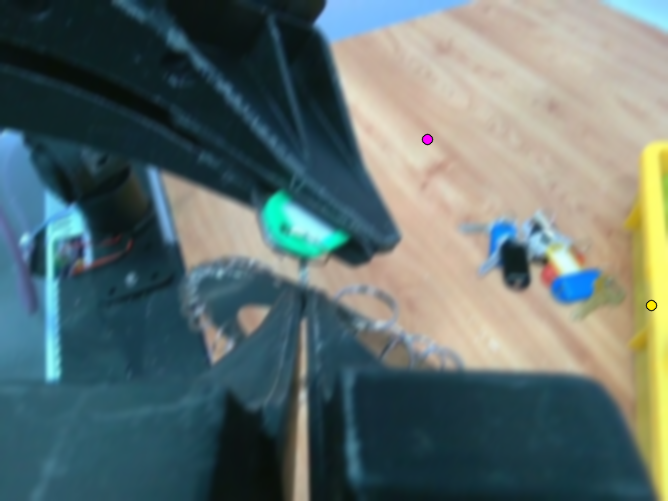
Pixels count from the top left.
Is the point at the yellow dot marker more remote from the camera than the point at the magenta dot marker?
Nope.

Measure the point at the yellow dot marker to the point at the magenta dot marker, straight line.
290 mm.

